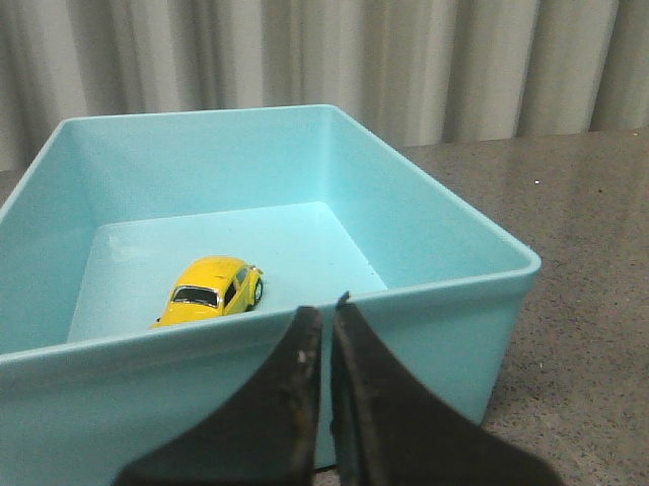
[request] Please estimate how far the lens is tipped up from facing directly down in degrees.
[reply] 61 degrees
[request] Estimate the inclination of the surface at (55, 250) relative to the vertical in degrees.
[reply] 3 degrees
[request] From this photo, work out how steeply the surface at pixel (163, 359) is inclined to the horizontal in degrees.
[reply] 87 degrees
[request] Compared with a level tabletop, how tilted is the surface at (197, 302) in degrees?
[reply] 26 degrees
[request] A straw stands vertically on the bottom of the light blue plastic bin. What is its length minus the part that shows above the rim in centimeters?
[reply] 10 centimeters
